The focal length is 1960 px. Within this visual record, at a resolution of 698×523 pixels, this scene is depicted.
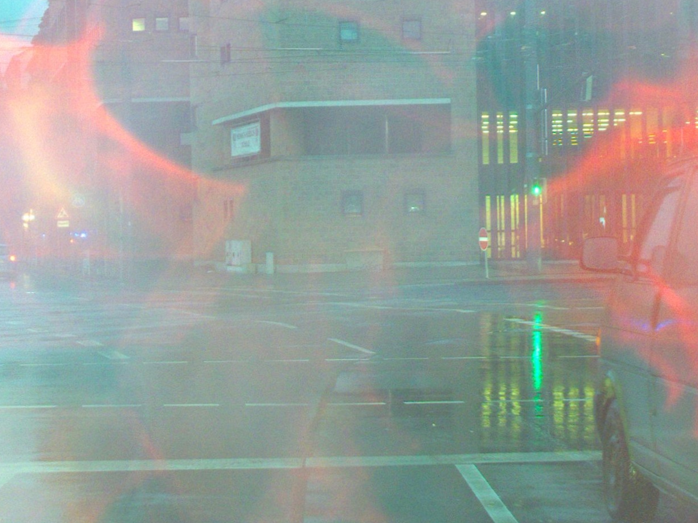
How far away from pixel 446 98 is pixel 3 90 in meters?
56.4

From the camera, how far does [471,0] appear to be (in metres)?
75.0

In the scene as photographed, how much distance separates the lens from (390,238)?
2964 inches

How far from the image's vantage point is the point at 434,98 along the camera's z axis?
7506cm

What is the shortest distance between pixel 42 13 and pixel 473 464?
8651mm

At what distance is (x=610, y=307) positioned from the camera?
6175 mm

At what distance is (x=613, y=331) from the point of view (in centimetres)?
624

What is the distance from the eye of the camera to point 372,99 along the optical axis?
75219 mm

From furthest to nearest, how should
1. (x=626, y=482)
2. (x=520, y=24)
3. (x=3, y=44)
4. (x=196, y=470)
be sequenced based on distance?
(x=520, y=24) > (x=3, y=44) > (x=196, y=470) > (x=626, y=482)

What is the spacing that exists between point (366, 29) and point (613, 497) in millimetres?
69926

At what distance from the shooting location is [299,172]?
75310 millimetres

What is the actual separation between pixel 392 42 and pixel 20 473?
210ft

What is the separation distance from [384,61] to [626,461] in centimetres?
6947

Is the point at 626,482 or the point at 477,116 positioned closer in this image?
the point at 626,482

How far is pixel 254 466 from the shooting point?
40.8 ft

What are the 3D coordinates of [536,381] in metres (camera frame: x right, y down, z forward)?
(0.60, 0.38, 6.22)

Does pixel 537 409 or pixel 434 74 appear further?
pixel 434 74

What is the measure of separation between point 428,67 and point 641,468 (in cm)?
6948

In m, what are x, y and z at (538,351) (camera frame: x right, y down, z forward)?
(0.61, 0.29, 6.30)

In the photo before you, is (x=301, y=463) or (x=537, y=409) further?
(x=301, y=463)

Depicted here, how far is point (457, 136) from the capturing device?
7716cm

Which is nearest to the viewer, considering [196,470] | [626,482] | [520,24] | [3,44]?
[626,482]

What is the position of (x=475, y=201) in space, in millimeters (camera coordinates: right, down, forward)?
(4862, -2283, 75222)
